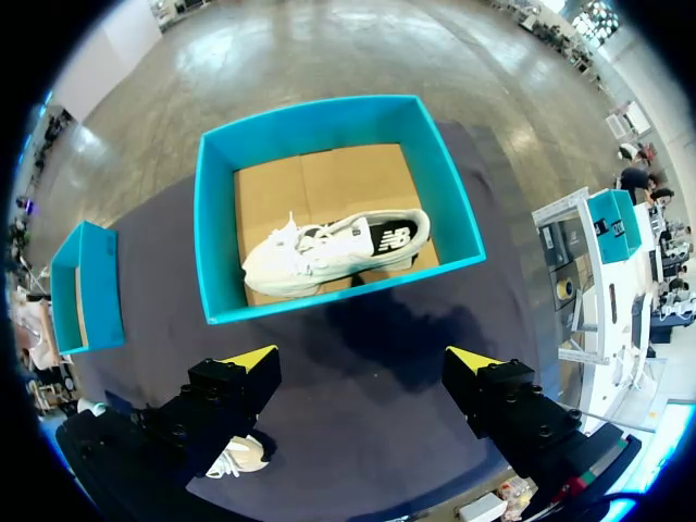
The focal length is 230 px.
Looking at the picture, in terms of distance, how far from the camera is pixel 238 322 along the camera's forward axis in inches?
14.16

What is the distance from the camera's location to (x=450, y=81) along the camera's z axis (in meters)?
1.53

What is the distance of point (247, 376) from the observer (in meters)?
0.07

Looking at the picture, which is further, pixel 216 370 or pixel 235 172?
pixel 235 172

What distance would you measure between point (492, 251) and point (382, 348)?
0.993 ft

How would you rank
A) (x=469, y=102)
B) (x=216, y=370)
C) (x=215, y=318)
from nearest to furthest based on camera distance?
(x=216, y=370), (x=215, y=318), (x=469, y=102)

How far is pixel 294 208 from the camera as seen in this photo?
39.6 centimetres

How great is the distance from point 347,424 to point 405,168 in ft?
1.69

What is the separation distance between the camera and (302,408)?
1.155 ft

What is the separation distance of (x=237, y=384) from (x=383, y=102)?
40.9 centimetres

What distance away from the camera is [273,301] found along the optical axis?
36.9 centimetres

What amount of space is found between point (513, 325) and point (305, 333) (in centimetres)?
43.8

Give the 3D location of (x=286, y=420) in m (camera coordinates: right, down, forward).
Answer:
(-0.145, 0.288, 0.344)

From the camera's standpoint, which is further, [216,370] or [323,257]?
[323,257]

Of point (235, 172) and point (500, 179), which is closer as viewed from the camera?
point (235, 172)

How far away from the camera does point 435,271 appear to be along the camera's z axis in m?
0.27

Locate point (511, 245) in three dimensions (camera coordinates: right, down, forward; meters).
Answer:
(0.338, -0.050, 0.443)

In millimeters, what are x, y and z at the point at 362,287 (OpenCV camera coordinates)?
(-1, 23, 255)

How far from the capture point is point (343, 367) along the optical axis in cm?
37.2

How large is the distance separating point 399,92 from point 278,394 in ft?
6.51

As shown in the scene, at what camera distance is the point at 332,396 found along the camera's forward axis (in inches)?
14.24

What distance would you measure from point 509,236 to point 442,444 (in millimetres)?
491

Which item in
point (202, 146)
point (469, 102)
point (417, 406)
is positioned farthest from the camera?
point (469, 102)
